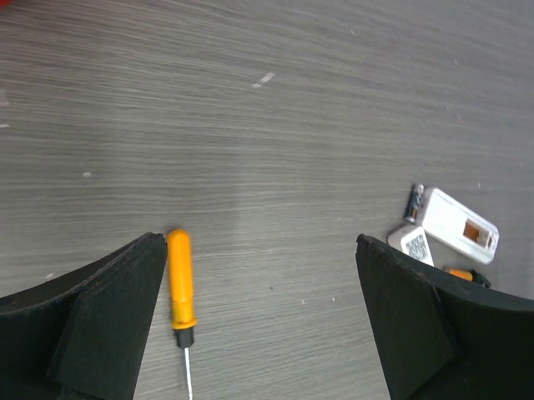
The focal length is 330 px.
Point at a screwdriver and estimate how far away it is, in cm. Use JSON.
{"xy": [178, 241], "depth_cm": 24.0}
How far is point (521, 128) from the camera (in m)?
0.443
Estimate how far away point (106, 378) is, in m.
0.093
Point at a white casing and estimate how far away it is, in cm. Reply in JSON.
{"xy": [444, 218], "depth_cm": 35.3}
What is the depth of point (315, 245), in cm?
30.7
